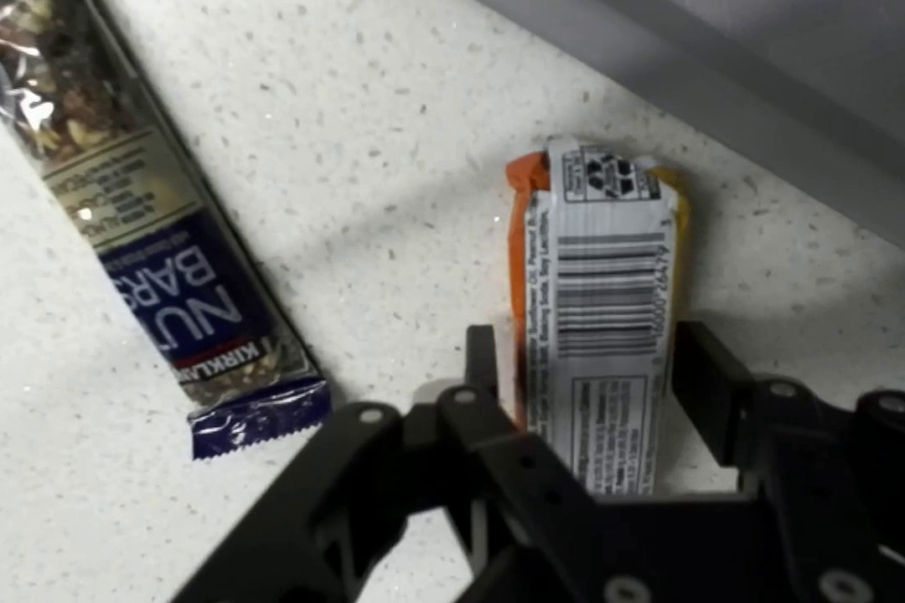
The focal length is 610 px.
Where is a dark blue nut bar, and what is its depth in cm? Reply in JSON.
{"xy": [160, 244], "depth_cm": 16.1}
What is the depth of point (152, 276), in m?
0.16
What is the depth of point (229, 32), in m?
0.15
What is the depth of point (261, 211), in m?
0.17
